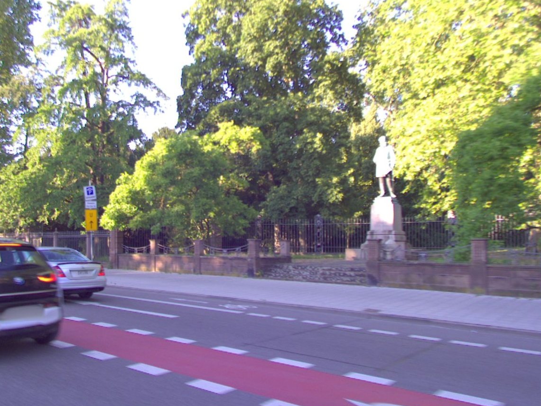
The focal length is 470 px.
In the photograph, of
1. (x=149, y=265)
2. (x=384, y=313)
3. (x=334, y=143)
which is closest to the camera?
(x=384, y=313)

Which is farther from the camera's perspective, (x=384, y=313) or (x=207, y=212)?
(x=207, y=212)

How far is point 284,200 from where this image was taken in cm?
3359

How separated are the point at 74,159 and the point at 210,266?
12.3 metres

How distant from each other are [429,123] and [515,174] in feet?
42.8

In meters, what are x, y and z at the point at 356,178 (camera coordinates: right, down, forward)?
(5.76, -1.56, 33.99)

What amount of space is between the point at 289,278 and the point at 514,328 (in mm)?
9393

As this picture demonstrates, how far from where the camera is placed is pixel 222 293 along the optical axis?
1389cm

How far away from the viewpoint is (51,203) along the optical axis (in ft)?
85.8

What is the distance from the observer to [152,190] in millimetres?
20394

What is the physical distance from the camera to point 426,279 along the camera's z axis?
14700mm

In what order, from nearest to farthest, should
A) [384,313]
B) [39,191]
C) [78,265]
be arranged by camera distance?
[78,265] < [384,313] < [39,191]

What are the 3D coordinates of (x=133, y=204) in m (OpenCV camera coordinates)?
(-6.55, 0.05, 21.92)

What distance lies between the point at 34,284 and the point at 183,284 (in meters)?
11.8

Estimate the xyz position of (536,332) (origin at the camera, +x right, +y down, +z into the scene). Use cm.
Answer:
(453, 221, 890)

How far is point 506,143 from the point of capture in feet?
43.5

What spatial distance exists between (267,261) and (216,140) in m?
6.66

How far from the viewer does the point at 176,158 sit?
19.8 metres

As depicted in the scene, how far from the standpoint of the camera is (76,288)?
542cm

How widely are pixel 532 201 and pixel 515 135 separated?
3997mm

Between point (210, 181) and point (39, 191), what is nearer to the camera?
point (210, 181)

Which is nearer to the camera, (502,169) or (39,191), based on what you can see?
(502,169)

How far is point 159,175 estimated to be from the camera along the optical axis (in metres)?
23.1
